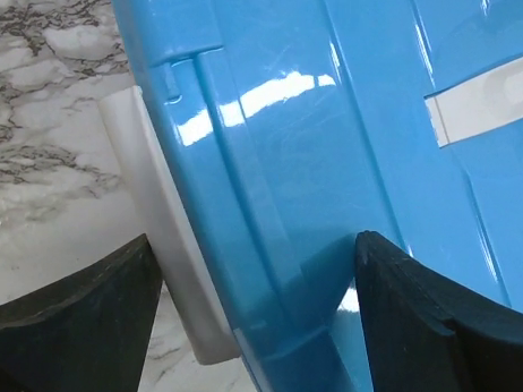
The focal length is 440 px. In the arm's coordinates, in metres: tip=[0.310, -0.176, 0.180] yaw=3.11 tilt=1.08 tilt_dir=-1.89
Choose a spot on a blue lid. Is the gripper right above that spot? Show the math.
Blue lid: pixel (369, 79)
Spot straight below the gripper: (262, 242)
Gap right in the image ≈ 0.033 m
Gap up in the image ≈ 0.056 m
Image right, in the arm's axes = (cos(yaw), sin(yaw)) = (cos(3.11), sin(3.11)) = (-1.000, 0.032)
Image up, in the arm's axes = (-sin(yaw), cos(yaw)) = (-0.032, -1.000)
Move = gap right × image right + gap up × image up = 0.033 × (-1.000, 0.032) + 0.056 × (-0.032, -1.000) = (-0.035, -0.055) m
Goal = tip + move = (0.310, -0.176) + (-0.035, -0.055) = (0.275, -0.231) m
Distance to move = √((-0.035)² + (-0.055)²) = 0.065 m
Lined up (within 0.02 m)? 0.065 ≥ 0.02, so no
